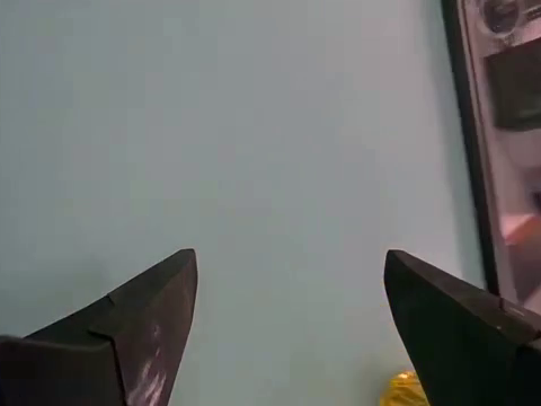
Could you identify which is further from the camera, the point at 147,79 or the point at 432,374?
the point at 147,79

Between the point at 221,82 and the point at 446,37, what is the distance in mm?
248

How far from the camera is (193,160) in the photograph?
17.5cm

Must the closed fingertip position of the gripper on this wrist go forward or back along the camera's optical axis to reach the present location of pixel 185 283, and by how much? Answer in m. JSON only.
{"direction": "back", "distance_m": 0.019}

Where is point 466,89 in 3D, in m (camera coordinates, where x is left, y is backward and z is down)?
(-0.175, -0.331, -0.101)

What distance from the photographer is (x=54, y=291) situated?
136 millimetres

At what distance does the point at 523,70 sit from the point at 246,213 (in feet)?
8.920

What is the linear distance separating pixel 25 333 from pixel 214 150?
0.362 ft

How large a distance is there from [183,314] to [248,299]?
0.102 m

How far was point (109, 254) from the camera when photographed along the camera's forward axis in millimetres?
149

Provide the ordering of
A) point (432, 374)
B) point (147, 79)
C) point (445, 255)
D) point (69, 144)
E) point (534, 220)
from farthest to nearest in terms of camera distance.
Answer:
point (534, 220) > point (445, 255) > point (147, 79) > point (69, 144) > point (432, 374)

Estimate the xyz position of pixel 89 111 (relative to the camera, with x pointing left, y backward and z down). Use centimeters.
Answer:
(7.5, -14.7, -3.8)

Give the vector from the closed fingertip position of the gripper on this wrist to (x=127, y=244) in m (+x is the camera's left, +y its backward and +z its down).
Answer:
(0.068, -0.044, -0.001)

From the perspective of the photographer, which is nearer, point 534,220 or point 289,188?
point 289,188

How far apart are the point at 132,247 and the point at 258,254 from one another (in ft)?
0.220

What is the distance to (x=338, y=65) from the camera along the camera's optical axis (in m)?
0.242

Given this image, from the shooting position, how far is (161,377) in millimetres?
78

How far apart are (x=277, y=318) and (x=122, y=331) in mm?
149

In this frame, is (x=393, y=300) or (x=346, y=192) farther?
(x=346, y=192)

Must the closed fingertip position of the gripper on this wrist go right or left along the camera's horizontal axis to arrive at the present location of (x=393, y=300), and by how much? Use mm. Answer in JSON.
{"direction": "right", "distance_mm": 27}

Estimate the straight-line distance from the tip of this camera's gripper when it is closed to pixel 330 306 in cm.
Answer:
12.8

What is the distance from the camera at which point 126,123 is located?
0.513 ft

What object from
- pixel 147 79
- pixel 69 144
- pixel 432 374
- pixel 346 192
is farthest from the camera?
pixel 346 192

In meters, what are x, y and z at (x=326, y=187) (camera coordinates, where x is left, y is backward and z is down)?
(-0.034, -0.229, -0.009)

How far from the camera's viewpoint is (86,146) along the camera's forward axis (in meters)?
0.146

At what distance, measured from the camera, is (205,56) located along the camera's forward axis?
7.16 inches

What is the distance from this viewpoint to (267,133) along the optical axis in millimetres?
203
